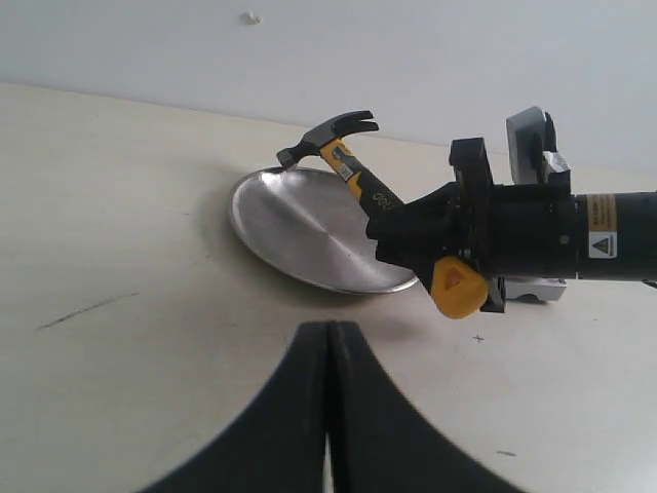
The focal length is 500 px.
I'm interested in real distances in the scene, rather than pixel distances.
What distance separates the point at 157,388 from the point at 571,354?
1.149 feet

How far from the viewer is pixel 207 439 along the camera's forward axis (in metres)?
0.293

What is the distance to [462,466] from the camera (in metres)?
0.064

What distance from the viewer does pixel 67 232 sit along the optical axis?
40.3cm

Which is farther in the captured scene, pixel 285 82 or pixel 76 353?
pixel 285 82

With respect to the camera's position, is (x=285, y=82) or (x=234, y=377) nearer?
(x=234, y=377)

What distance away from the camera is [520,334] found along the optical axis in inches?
17.98

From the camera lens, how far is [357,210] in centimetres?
54.3

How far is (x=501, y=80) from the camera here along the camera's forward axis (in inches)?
30.14

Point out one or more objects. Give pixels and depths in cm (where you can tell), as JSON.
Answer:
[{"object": "plate", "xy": [293, 220], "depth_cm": 50.5}, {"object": "hammer", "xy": [356, 180]}]

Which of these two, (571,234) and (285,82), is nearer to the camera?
(571,234)

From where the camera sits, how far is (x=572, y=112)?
0.840 metres

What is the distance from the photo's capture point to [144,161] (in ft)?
1.711

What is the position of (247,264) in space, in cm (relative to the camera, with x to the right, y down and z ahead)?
(-6.7, 3.5, 43.2)

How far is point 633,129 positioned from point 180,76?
0.772 meters

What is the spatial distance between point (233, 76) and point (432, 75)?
284mm

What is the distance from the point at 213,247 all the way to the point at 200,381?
0.465 ft

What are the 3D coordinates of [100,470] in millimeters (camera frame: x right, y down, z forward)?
(-117, 127, 263)
